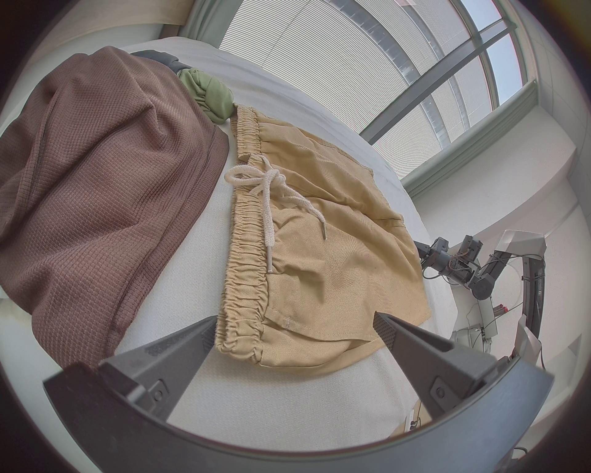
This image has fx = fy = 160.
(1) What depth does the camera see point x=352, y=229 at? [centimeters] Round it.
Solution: 24 centimeters.
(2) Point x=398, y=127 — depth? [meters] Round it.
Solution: 1.09 meters.
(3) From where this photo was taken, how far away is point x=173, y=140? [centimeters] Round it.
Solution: 11 centimeters.
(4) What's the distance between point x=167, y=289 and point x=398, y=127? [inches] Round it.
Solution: 69 inches.
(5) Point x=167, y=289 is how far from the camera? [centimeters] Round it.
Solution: 9 centimeters.
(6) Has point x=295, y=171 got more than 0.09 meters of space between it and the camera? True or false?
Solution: True.
